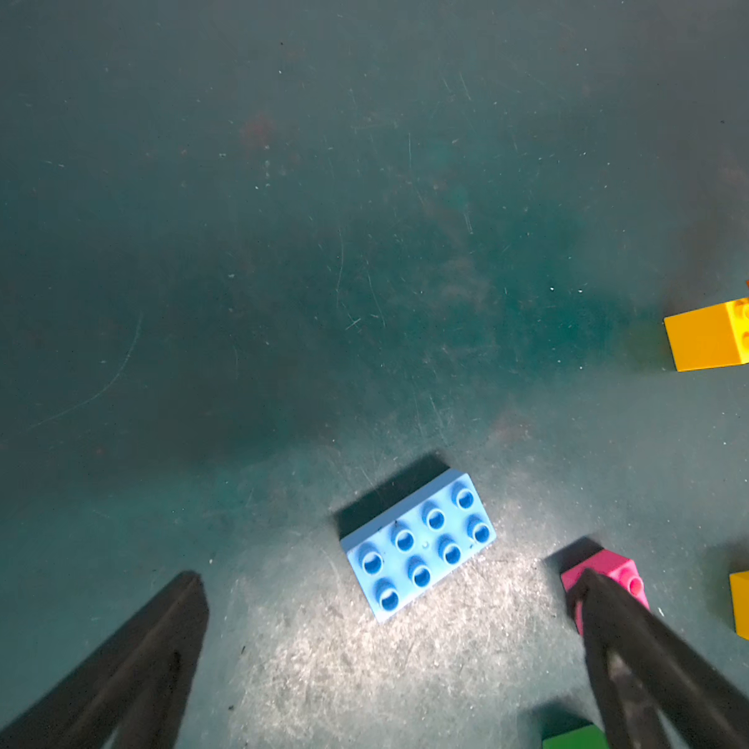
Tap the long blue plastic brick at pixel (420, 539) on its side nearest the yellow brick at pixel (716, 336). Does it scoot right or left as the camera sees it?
Left
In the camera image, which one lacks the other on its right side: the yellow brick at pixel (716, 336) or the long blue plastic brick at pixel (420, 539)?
The yellow brick
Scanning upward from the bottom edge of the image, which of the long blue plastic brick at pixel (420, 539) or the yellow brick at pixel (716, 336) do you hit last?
The yellow brick
